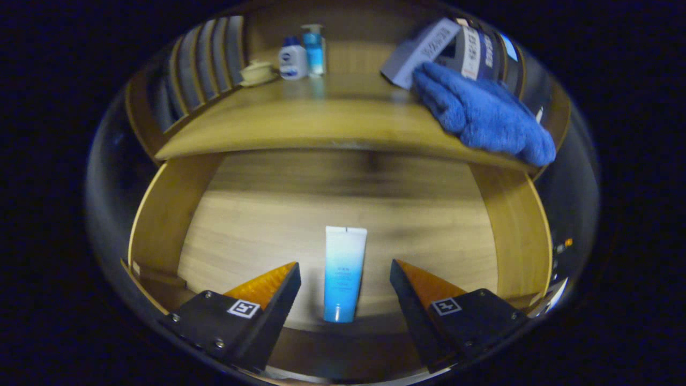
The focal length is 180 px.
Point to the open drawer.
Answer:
[161,214]

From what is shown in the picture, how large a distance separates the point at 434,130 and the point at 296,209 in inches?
8.21

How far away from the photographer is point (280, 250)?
0.672 feet

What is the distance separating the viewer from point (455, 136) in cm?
15.5

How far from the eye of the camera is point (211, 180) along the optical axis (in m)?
0.266

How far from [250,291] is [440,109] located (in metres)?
0.242

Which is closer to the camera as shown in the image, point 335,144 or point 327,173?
point 335,144

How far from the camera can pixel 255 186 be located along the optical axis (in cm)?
25.9

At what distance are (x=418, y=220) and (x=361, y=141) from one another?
0.500 feet

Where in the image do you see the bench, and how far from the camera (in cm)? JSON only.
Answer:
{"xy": [300, 120], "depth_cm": 15.8}

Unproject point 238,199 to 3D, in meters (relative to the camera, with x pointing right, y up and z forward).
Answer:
(-0.176, 0.002, 0.245)

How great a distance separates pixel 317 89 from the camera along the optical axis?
22.0 cm

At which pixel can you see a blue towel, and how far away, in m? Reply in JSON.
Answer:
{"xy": [482, 115], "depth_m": 0.106}

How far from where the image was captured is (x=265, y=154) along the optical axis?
0.988ft

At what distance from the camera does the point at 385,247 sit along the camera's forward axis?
8.24 inches

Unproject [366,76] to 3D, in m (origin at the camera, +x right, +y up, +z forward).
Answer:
(0.040, 0.300, 0.282)

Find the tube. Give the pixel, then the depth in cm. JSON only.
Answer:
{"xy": [343, 273], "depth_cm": 16.1}

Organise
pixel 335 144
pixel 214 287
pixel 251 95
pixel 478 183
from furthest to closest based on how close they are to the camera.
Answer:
1. pixel 478 183
2. pixel 251 95
3. pixel 214 287
4. pixel 335 144

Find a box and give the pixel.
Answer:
(429, 51)

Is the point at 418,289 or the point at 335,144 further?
the point at 335,144

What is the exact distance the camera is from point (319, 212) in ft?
0.773

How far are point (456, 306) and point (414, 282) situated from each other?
0.044 metres
